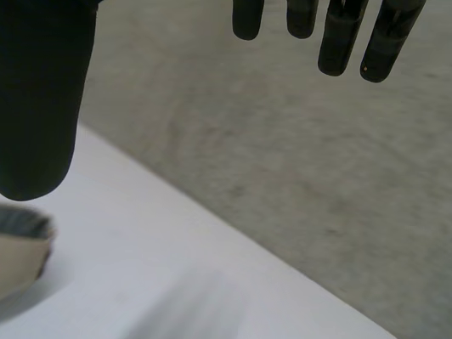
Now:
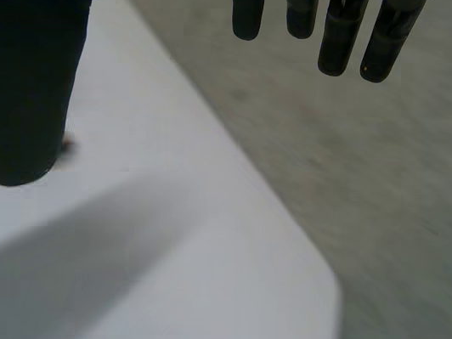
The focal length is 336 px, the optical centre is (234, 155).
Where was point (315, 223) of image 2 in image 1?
[357, 292]
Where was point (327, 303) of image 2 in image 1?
out of view
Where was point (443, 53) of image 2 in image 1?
[405, 95]
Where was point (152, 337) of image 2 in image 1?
out of view
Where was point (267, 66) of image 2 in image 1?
[253, 158]
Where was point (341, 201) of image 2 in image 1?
[374, 260]
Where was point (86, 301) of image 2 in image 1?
out of view
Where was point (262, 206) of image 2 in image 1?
[299, 295]
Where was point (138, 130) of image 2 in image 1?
[154, 265]
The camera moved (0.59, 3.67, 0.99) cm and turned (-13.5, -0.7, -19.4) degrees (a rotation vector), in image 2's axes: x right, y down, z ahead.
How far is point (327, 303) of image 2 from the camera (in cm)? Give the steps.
Same point in image 1: out of view, so can't triangulate
Depth ~ 64.3 cm
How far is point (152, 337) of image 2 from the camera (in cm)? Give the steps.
Same point in image 1: out of view, so can't triangulate
Depth ~ 36.9 cm
